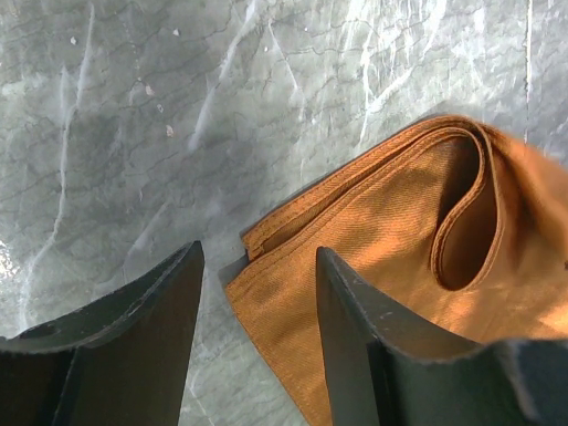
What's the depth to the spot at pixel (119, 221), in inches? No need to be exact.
6 in.
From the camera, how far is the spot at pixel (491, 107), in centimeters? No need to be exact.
23 cm.
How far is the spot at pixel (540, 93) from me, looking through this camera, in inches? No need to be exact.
10 in.
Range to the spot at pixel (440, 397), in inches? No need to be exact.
2 in.
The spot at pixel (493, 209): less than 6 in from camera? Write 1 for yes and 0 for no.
0
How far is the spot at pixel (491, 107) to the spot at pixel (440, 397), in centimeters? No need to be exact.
22 cm.
